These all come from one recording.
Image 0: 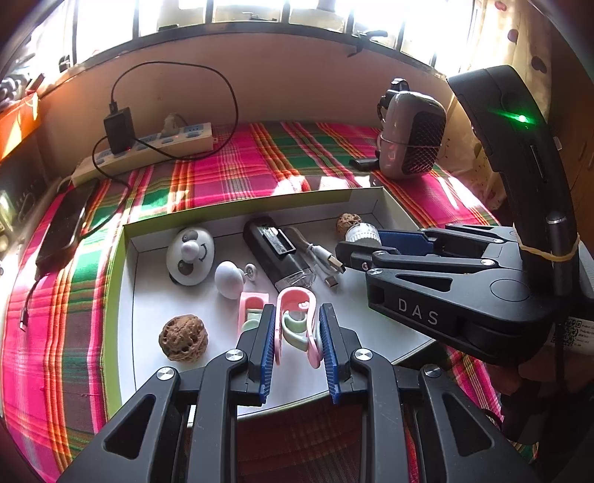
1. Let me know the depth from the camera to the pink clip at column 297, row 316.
Around 12.0 cm.
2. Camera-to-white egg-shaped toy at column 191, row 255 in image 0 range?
Around 14.8 cm.
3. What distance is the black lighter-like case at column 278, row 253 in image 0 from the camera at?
Around 15.6 cm.
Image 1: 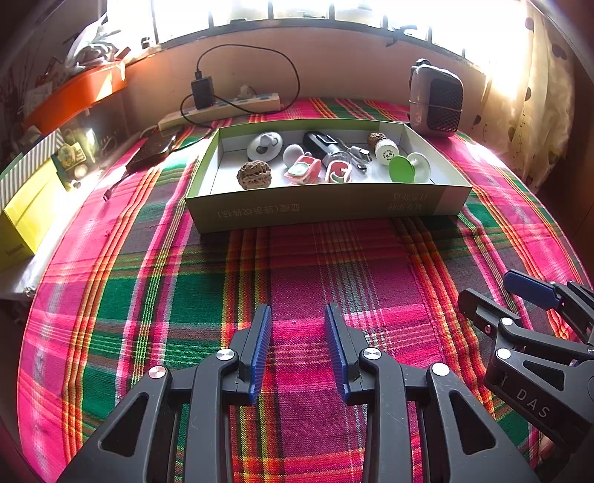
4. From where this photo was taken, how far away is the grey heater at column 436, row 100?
Around 25.9 cm.
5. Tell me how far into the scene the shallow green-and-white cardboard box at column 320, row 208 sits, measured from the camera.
Around 16.2 cm.
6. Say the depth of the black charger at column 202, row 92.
Around 34.5 cm.
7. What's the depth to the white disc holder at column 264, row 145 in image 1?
Around 22.4 cm.
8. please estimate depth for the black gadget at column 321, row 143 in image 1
Around 22.1 cm.
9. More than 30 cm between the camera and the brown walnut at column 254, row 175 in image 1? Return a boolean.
False
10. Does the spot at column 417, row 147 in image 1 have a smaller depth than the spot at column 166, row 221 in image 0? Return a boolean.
False
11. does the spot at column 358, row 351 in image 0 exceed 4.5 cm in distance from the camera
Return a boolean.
True
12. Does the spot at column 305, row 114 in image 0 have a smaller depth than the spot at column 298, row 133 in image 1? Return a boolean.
False
